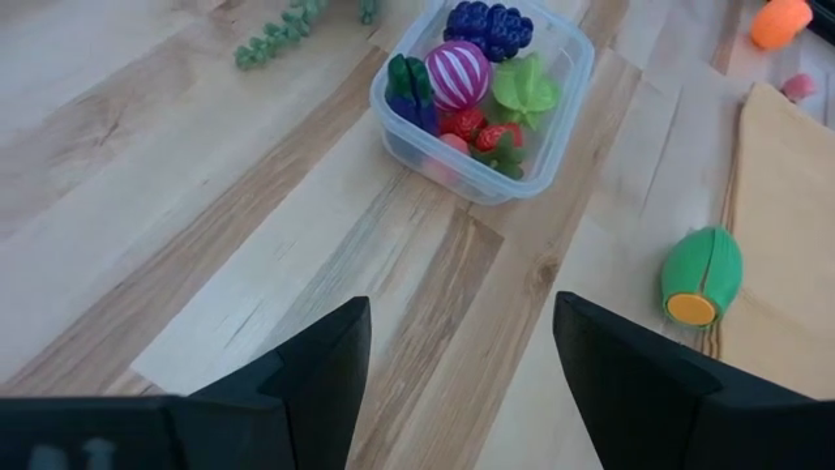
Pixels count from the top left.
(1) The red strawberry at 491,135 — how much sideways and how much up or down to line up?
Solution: Approximately 1.3 inches right and 1.0 inches up.
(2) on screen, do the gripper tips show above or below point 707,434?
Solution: In the picture, the gripper tips are above point 707,434.
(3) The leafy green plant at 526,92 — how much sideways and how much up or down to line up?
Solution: Approximately 2.4 inches right and 2.0 inches up.
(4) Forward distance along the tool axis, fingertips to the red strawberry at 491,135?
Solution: About 7.0 inches, forward only.
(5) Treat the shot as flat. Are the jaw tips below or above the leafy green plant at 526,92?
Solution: In the shot, the jaw tips are below the leafy green plant at 526,92.
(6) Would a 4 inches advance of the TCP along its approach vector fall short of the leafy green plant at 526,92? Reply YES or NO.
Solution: YES
